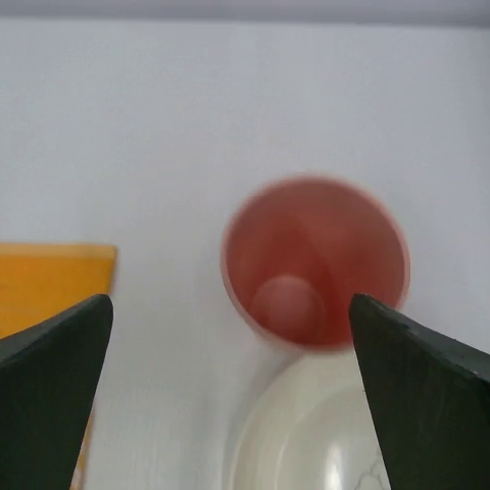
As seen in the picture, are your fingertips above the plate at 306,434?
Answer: Yes.
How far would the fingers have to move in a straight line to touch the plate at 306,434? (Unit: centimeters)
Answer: 15.6 centimetres.
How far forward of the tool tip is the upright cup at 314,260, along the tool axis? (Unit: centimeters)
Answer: 8.7 centimetres.
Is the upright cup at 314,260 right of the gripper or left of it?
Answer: Right.
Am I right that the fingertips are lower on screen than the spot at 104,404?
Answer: No.
